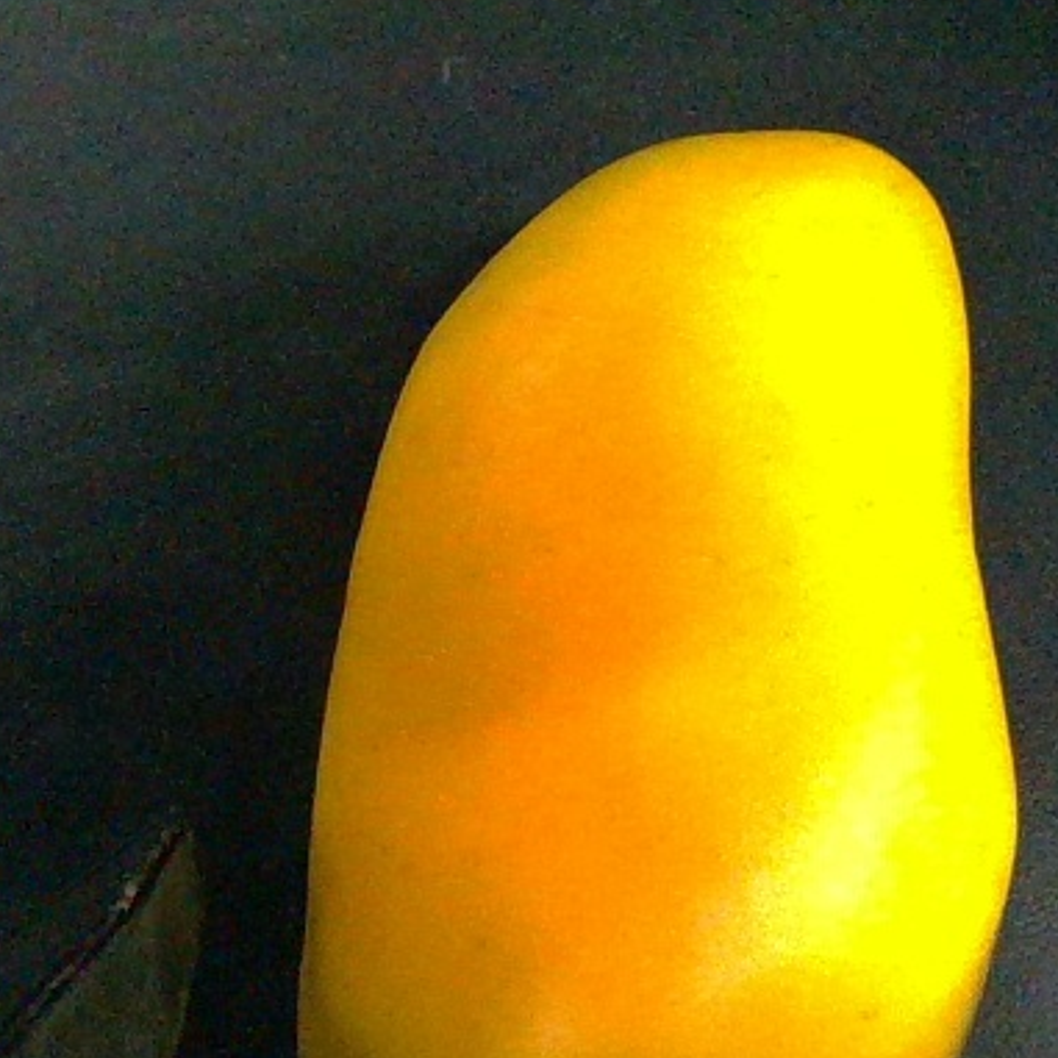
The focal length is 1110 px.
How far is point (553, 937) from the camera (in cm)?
7.4
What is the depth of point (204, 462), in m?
0.14
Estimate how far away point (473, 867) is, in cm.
7.7
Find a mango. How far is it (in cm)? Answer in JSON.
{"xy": [667, 792], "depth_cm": 7.6}
